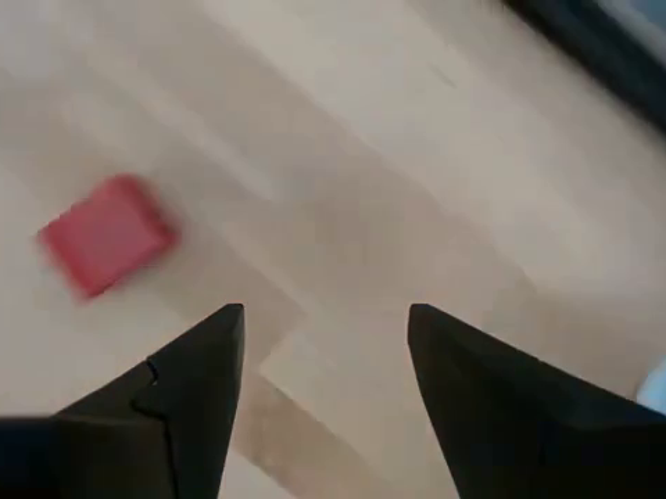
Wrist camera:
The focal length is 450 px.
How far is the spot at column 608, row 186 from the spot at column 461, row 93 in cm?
It comes to 9.6cm.

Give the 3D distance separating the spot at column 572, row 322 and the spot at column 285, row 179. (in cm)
roughly 18.3cm

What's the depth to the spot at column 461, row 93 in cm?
It's roughly 25.0cm from the lens.

